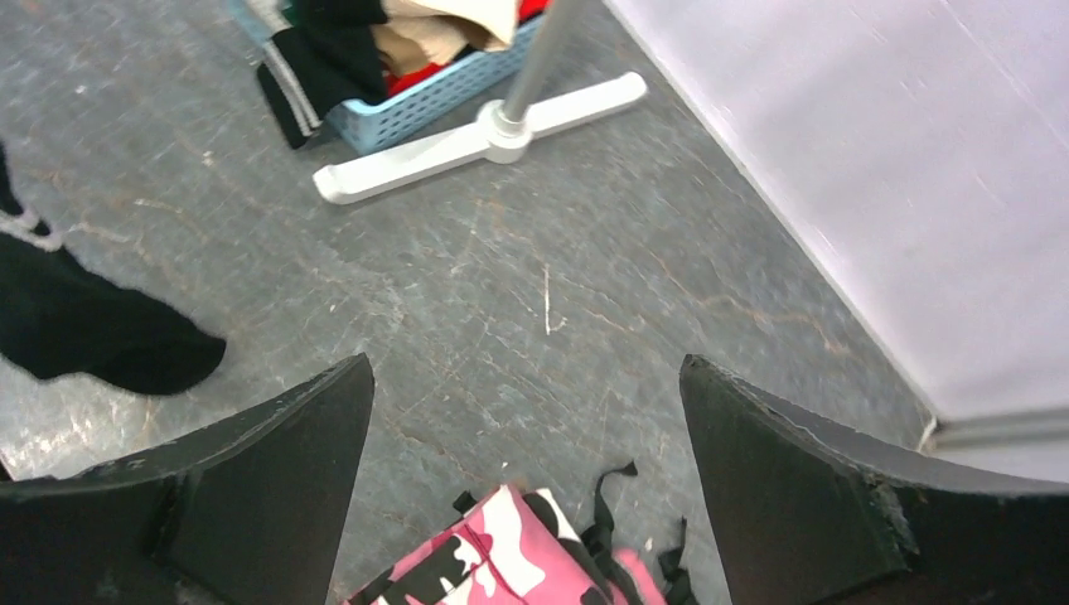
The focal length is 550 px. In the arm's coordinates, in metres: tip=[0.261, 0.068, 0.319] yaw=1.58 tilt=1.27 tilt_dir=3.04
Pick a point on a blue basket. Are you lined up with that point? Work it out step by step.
Blue basket: at (372, 126)
Where the gripper would land if lowered vertically: (402, 462)
Gap right in the image ≈ -0.052 m
Gap up in the image ≈ 0.259 m
Image right, in the arm's axes = (cos(yaw), sin(yaw)) = (cos(1.58), sin(1.58)) = (-0.009, 1.000)
Image up, in the arm's axes = (-sin(yaw), cos(yaw)) = (-1.000, -0.009)
Move = gap right * image right + gap up * image up = -0.052 * (-0.009, 1.000) + 0.259 * (-1.000, -0.009) = (-0.259, -0.054) m
Goal = tip + move = (0.261, 0.068) + (-0.259, -0.054) = (0.002, 0.014) m
Distance to move = sqrt((-0.259)^2 + (-0.054)^2) = 0.265 m
Lined up (within 0.02 m)? 0.265 >= 0.02, so no
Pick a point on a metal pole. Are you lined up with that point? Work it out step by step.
Metal pole: at (528, 88)
Where the gripper would land if lowered vertically: (402, 462)
Gap right in the image ≈ 0.072 m
Gap up in the image ≈ 0.304 m
Image right, in the arm's axes = (cos(yaw), sin(yaw)) = (cos(1.58), sin(1.58)) = (-0.009, 1.000)
Image up, in the arm's axes = (-sin(yaw), cos(yaw)) = (-1.000, -0.009)
Move = gap right * image right + gap up * image up = 0.072 * (-0.009, 1.000) + 0.304 * (-1.000, -0.009) = (-0.305, 0.069) m
Goal = tip + move = (0.261, 0.068) + (-0.305, 0.069) = (-0.044, 0.137) m
Distance to move = sqrt((-0.305)^2 + 0.069^2) = 0.313 m
Lined up (within 0.02 m)? 0.313 >= 0.02, so no
